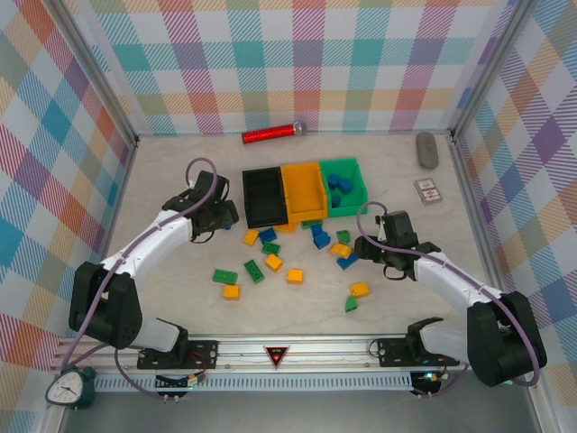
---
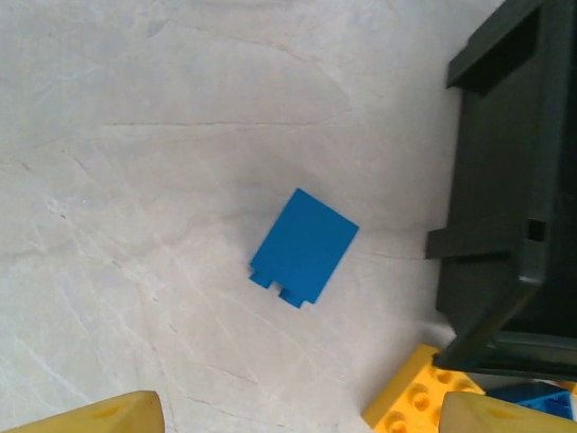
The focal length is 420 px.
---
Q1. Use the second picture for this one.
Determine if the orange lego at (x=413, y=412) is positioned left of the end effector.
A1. no

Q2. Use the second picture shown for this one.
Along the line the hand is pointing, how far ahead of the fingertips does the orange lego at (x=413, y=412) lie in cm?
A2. around 7.1 cm

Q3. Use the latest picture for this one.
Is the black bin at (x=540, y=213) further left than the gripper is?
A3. no

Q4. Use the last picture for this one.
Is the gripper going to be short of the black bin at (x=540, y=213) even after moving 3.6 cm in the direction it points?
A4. yes

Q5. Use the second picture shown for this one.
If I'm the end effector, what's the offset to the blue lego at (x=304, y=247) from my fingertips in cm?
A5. right 0.2 cm, then up 0.0 cm, then forward 8.8 cm

